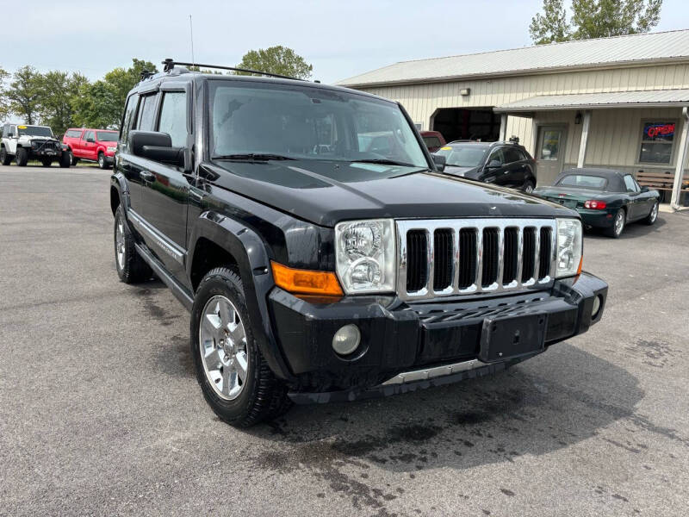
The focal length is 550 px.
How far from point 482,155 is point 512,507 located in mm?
10892

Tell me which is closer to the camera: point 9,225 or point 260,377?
point 260,377

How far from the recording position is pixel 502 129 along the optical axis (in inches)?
780

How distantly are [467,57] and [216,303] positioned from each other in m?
25.6

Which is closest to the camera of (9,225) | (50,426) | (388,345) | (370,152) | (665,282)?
(388,345)

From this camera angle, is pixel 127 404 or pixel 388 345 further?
pixel 127 404

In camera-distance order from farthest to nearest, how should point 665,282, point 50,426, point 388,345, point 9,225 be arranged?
1. point 9,225
2. point 665,282
3. point 50,426
4. point 388,345

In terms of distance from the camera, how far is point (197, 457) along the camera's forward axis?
256 cm

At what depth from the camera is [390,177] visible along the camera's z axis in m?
3.16

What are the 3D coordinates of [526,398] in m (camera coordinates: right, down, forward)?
(1.13, 0.87, 3.38)

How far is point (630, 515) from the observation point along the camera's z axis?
2.27 metres

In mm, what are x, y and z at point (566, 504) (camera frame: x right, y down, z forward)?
(946, 1048, 2324)

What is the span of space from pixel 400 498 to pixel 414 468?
0.26 m

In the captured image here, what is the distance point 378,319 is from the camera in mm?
2266

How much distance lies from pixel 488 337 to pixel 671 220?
13.6 m

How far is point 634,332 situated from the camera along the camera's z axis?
190 inches

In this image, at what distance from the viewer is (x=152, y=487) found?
2.32 m

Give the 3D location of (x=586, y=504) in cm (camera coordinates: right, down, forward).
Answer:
(103, 105, 233)

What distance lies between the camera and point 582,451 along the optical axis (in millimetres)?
2768

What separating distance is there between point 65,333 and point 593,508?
145 inches

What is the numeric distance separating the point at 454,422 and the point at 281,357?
4.00 feet

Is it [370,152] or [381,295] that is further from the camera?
[370,152]

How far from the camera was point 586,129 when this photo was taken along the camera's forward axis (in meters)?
17.0
